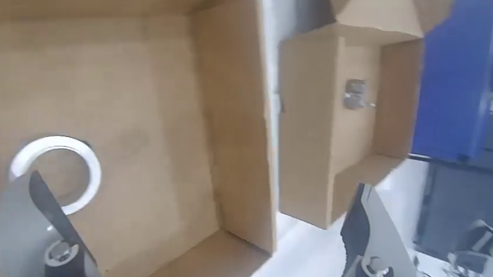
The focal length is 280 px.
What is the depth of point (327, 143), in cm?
28.8
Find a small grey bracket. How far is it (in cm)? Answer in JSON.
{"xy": [356, 90], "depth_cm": 41.6}
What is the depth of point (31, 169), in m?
0.163
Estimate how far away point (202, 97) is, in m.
0.238
